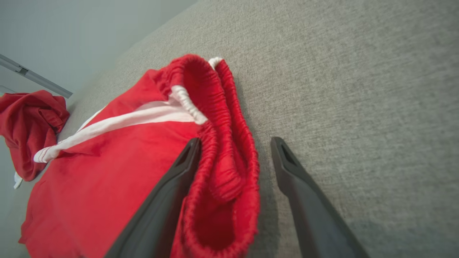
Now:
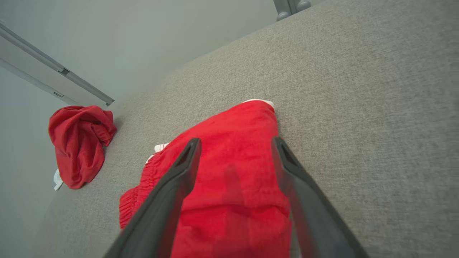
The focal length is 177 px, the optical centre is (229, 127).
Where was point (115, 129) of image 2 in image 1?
[68, 114]
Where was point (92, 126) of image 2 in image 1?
[40, 110]
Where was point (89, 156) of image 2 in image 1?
[39, 142]
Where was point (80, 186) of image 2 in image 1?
[34, 176]
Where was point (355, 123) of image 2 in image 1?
[274, 45]
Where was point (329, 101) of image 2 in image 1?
[253, 33]
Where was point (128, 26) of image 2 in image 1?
[82, 13]
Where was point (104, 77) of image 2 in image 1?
[65, 72]
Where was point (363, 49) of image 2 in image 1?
out of view
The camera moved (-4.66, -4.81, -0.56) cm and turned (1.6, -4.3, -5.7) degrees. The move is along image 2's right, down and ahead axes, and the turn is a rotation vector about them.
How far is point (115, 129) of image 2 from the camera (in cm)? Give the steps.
In image 1: (68, 114)
Lens distortion: too large to triangulate
Depth by eye ~ 34.6 cm
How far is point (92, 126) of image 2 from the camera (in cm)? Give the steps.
In image 1: (40, 110)
Lens distortion: too large to triangulate
Depth by eye ~ 31.4 cm
